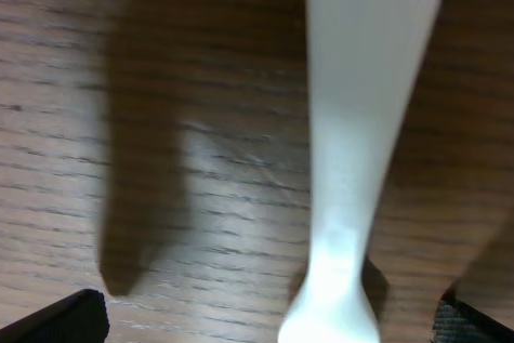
does the gripper need to shift left to line up with the white fork
(Y/N)
Answer:
N
Give the vertical distance between the gripper's pointing direction and the white fork in the hand-mounted camera view. Roughly is fine. Tell me briefly.
Answer:
Approximately 3 inches up.
